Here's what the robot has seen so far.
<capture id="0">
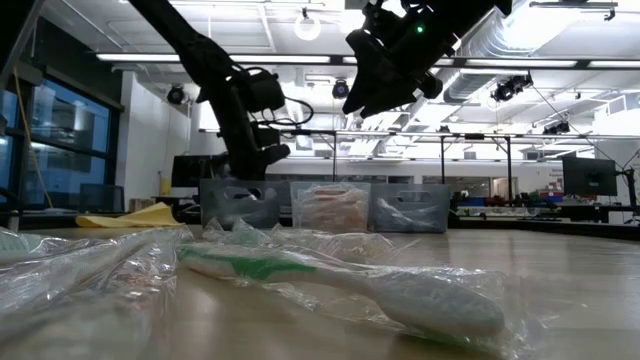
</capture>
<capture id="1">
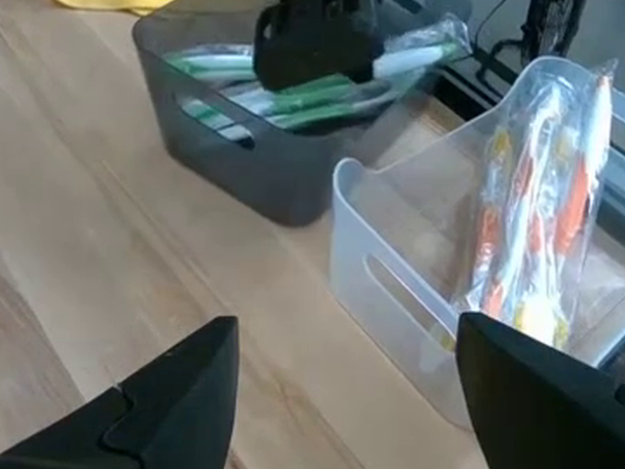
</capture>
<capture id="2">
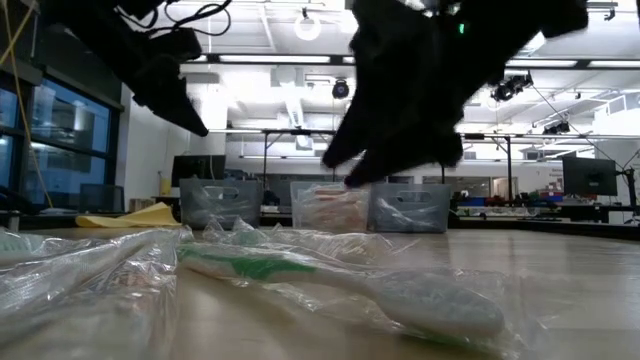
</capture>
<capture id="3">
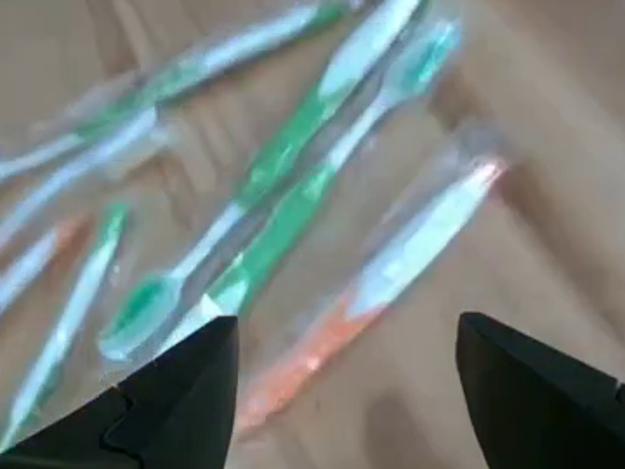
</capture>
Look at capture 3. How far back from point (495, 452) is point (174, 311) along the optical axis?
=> 9.8 cm.
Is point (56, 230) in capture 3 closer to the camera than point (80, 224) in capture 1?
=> Yep.
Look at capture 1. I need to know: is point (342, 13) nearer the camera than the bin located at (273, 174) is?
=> Yep.
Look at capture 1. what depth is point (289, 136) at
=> 27.8 cm.
